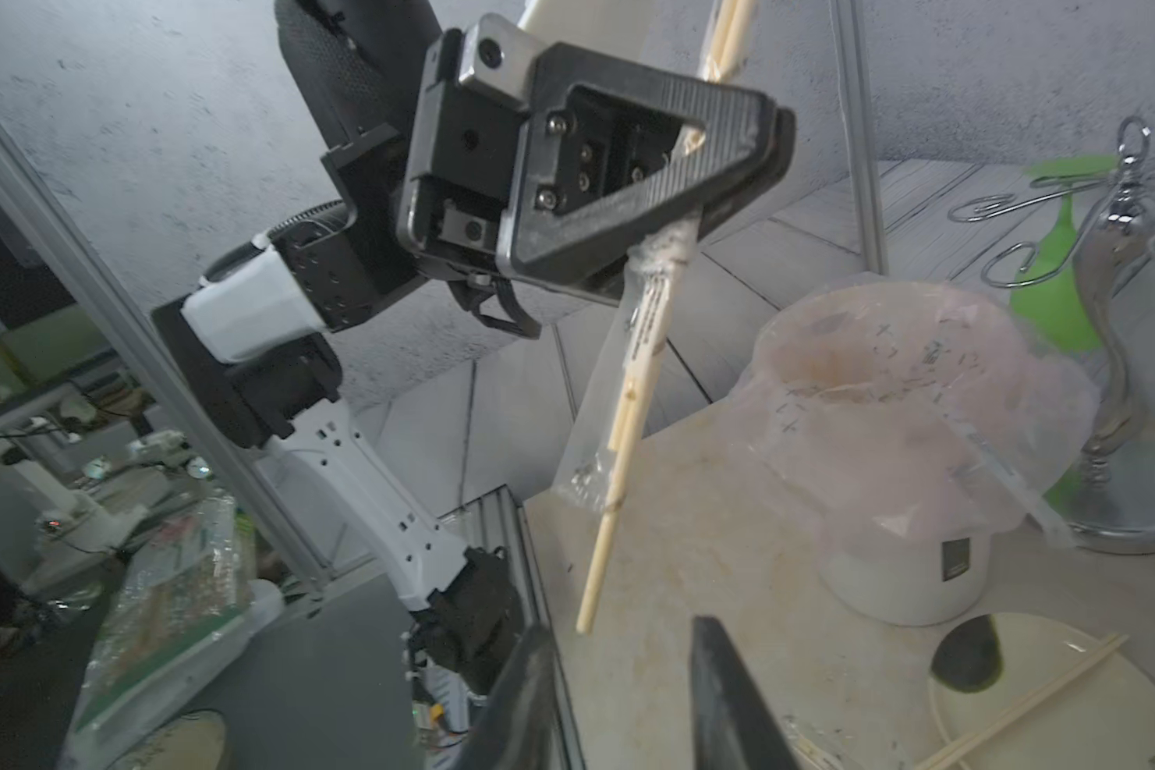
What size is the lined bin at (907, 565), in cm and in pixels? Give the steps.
True span ≈ 22.7 cm
Edge pixels: (820, 294), (995, 532)
Span in pixels = sqrt((995 - 820)^2 + (532 - 294)^2) = 295 px
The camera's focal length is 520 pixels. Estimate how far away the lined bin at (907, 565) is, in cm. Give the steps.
Distance from the camera = focal length * true span / span in pixels = 520 * 22.7 / 295 = 40.0 cm
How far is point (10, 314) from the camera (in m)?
0.596
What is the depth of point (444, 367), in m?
0.739
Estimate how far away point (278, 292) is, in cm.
34.3
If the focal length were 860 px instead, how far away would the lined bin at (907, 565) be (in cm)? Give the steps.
Distance from the camera = focal length * true span / span in pixels = 860 * 22.7 / 295 = 66.2 cm
